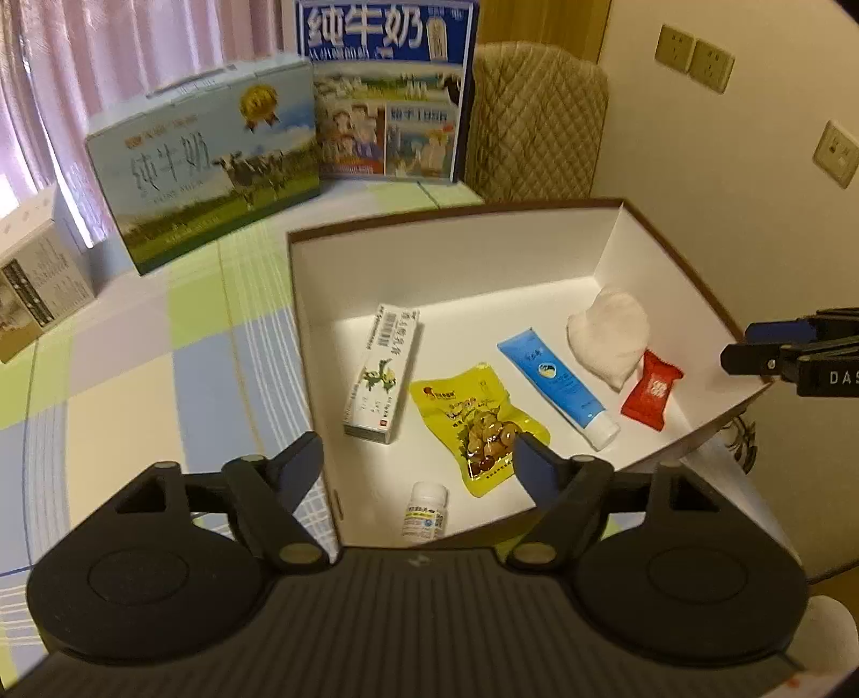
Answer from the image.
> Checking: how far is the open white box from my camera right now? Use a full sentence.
The distance between the lens and the open white box is 0.372 m.
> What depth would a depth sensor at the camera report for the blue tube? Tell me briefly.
The blue tube is at a depth of 0.348 m.
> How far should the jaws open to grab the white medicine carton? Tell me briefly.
Measured across, the white medicine carton comes to 0.037 m.
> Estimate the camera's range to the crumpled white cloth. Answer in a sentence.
The camera's distance to the crumpled white cloth comes out to 0.357 m.
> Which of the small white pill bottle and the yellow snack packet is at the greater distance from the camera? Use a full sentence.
When the small white pill bottle and the yellow snack packet are compared by camera distance, the farther is the yellow snack packet.
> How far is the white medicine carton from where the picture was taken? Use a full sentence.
The camera is separated from the white medicine carton by 0.329 m.
